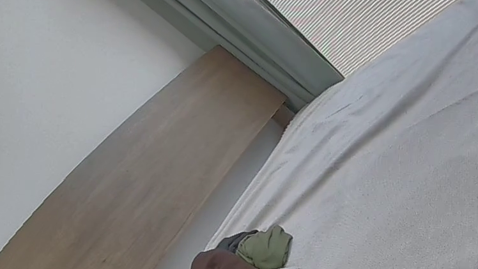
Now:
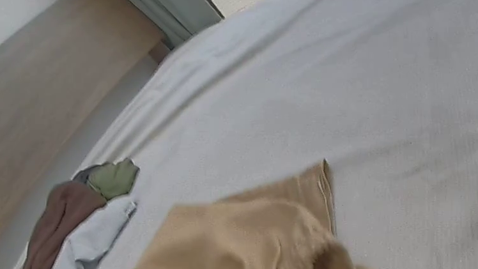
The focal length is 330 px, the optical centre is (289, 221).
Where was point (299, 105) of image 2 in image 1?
out of view
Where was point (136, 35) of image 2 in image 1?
[260, 100]
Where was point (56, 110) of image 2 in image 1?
[190, 177]
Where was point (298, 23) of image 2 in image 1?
[447, 70]
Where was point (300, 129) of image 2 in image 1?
out of view
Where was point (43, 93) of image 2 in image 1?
[177, 160]
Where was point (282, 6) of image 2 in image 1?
[415, 56]
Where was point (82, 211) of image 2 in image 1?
out of view
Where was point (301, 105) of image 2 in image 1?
out of view
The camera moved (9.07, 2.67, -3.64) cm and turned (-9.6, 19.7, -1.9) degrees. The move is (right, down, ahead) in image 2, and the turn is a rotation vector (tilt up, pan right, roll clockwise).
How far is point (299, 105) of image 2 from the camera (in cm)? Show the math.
In image 1: out of view, so can't triangulate
Estimated depth ≈ 37.3 cm
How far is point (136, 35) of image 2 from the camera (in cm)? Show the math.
In image 1: (260, 100)
Lens distortion: too large to triangulate
Estimated depth ≈ 116.8 cm
